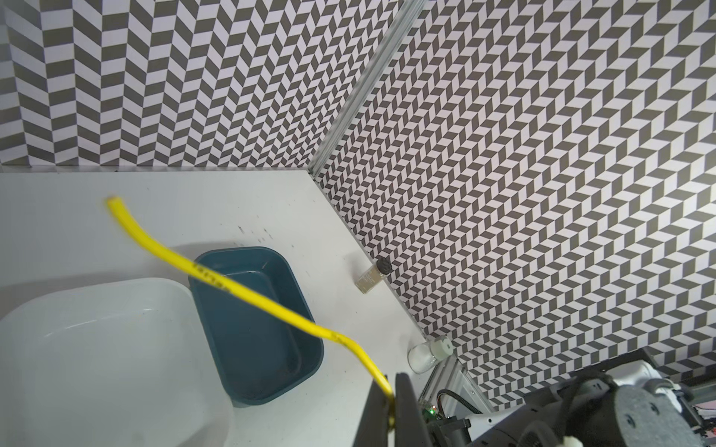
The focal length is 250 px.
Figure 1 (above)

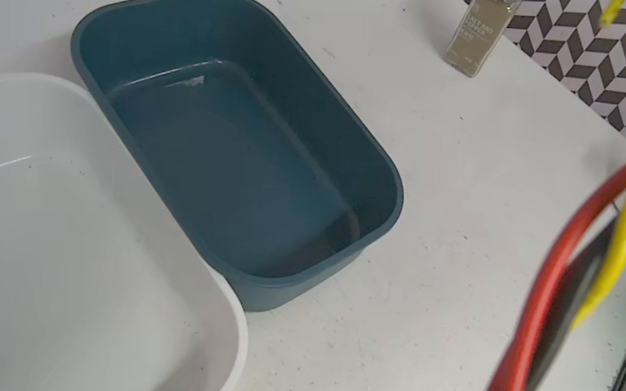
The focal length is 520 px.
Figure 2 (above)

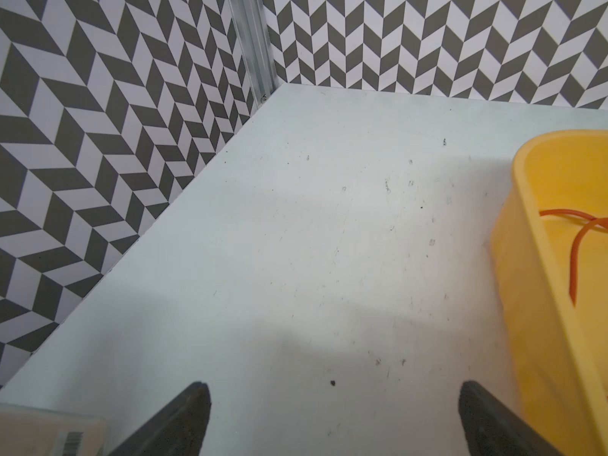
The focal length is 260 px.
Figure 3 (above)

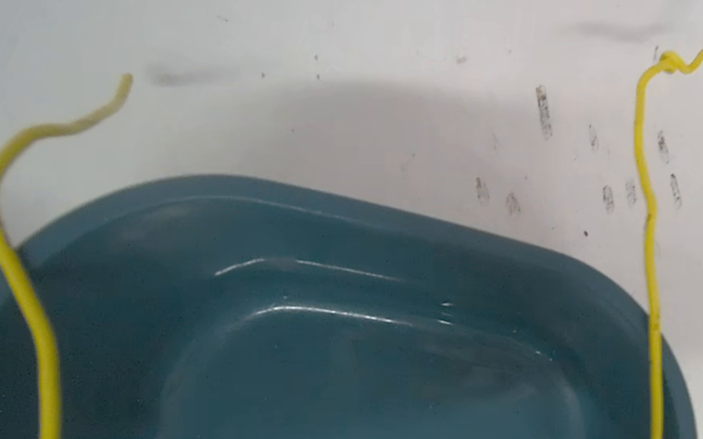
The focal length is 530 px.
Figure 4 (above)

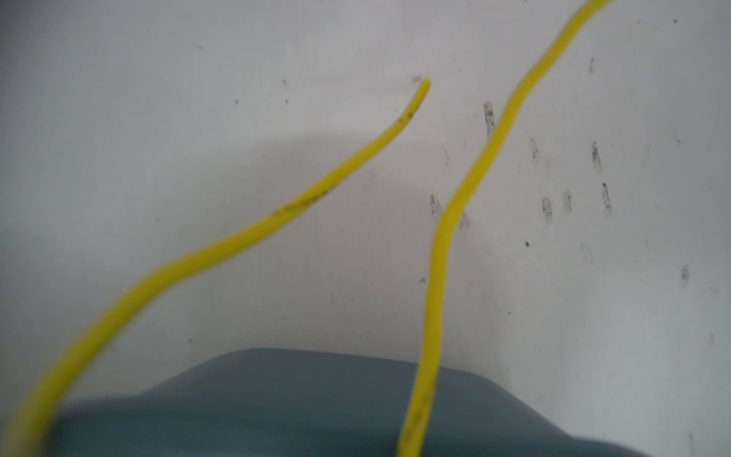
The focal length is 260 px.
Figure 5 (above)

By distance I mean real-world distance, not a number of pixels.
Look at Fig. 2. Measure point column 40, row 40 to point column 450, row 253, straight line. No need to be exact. Approximately 16 inches
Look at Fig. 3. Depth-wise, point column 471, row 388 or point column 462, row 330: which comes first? Point column 471, row 388
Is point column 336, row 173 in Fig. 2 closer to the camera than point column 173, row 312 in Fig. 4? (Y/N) N
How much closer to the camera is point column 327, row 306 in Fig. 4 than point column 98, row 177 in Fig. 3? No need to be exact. 4 inches
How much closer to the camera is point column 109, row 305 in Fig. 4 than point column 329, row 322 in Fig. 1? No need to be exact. 16 inches
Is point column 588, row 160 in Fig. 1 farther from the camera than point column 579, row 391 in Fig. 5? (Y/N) Y
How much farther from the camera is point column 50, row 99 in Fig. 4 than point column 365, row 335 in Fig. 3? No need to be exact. 3 inches
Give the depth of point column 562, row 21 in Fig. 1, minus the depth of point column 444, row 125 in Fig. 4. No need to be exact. 10 inches
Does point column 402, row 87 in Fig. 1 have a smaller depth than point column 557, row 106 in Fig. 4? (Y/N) N
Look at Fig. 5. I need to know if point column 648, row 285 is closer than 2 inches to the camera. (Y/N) N
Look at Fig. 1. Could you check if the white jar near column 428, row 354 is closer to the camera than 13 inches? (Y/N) N
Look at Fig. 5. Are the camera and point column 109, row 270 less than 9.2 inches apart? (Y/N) Y
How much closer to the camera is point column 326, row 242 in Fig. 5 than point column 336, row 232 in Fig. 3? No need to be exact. 5 inches
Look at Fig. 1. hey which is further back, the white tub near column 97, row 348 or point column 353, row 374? Point column 353, row 374
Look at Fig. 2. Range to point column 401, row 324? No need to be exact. Approximately 16 inches
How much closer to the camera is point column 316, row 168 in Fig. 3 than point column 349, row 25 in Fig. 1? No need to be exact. 9 inches
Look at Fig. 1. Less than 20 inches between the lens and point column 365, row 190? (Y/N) N
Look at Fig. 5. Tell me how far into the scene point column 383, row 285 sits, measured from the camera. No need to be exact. Approximately 4 inches
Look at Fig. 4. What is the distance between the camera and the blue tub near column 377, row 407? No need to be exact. Approximately 7 inches
